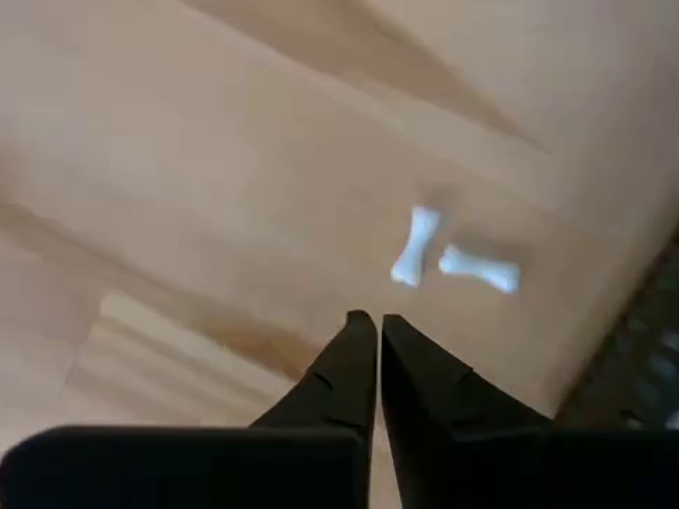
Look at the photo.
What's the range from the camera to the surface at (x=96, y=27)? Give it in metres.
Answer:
0.141
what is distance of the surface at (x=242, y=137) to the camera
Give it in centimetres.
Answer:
14.2
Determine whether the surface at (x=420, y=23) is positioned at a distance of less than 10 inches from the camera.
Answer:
Yes
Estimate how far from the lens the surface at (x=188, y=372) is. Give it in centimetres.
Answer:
15.4
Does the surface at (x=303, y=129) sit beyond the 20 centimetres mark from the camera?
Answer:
No
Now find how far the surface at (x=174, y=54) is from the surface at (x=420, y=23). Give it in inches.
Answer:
3.0
